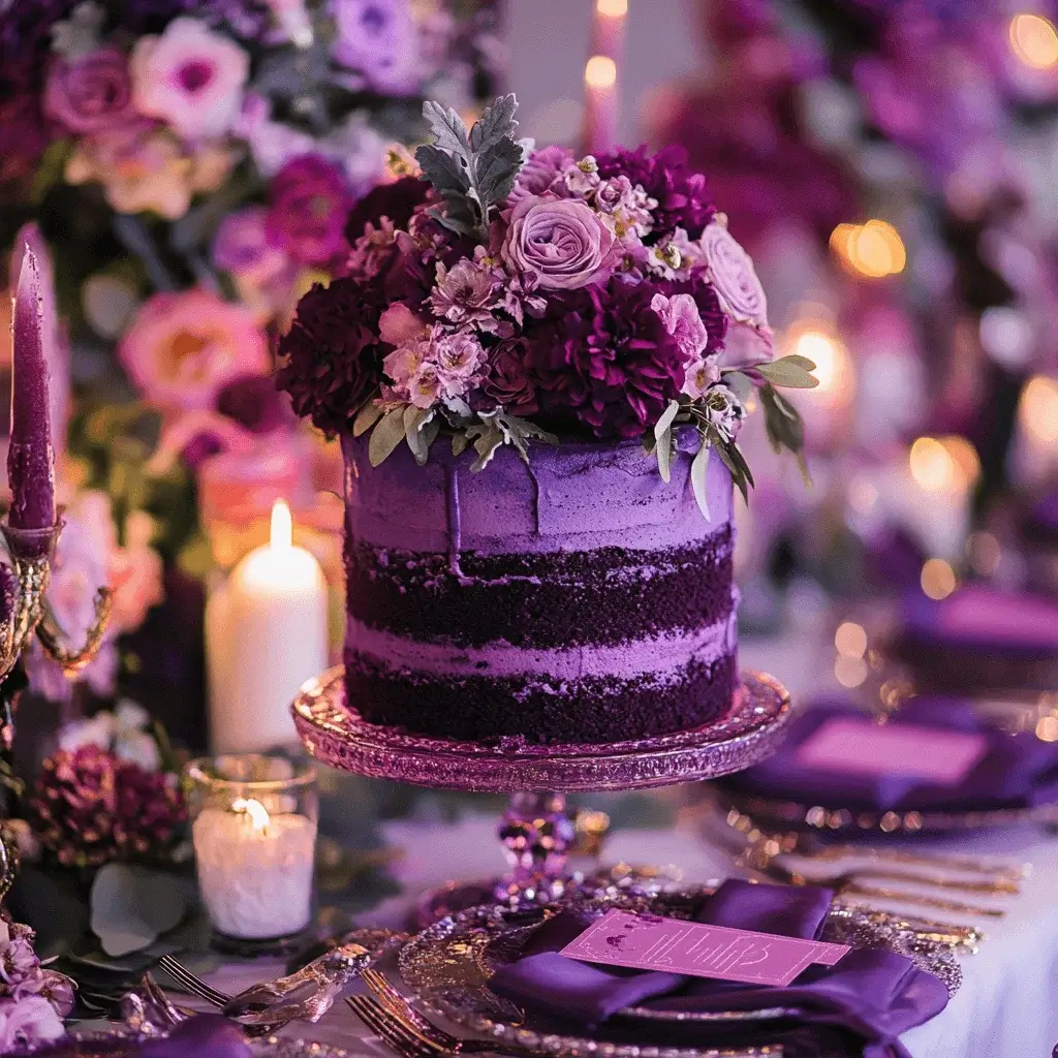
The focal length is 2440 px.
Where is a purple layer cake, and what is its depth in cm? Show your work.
Location: (539, 592)
Opposite edges: (349, 583), (734, 605)
Apparent span = √((734 - 349)² + (605 - 583)²) = 386 px
Physical span ≈ 15.3 cm
Depth = focal length · physical span / apparent span = 2440 · 15.3 / 386 = 96.7 cm
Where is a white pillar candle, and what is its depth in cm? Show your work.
Location: (263, 643)
Opposite edges: (240, 750), (289, 509)
Apparent span = √((289 - 240)² + (750 - 509)²) = 246 px
Physical span ≈ 11.9 cm
Depth = focal length · physical span / apparent span = 2440 · 11.9 / 246 = 118.0 cm
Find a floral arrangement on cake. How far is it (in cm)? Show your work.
Location: (540, 307)
Opposite edges: (308, 294), (811, 366)
Apparent span = √((811 - 308)² + (366 - 294)²) = 508 px
Physical span ≈ 19.9 cm
Depth = focal length · physical span / apparent span = 2440 · 19.9 / 508 = 95.6 cm
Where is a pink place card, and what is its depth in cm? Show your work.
Location: (698, 950)
Opposite edges: (567, 944), (840, 958)
Apparent span = √((840 - 567)² + (958 - 944)²) = 273 px
Physical span ≈ 10.4 cm
Depth = focal length · physical span / apparent span = 2440 · 10.4 / 273 = 93.0 cm
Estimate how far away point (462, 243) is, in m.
0.964
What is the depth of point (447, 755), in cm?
95.7
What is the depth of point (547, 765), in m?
0.952
